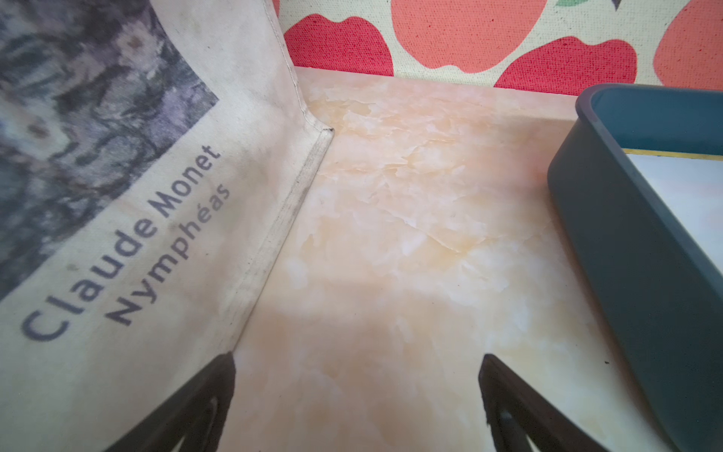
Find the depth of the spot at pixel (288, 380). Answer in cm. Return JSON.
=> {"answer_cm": 13.8}
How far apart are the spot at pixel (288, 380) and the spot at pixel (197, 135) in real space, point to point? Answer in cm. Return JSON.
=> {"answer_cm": 13.8}
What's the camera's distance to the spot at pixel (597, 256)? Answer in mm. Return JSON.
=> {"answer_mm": 160}
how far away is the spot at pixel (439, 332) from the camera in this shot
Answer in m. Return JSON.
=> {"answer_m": 0.155}
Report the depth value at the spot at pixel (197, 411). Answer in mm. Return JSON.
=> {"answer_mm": 75}
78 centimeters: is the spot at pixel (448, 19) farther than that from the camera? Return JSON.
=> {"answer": false}
